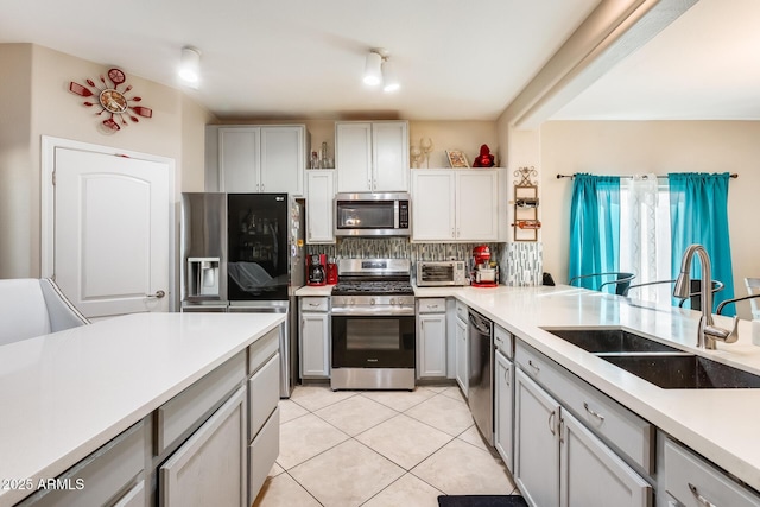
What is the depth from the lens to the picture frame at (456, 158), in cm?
348.4
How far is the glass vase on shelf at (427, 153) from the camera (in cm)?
365.0
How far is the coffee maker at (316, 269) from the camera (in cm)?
346.7
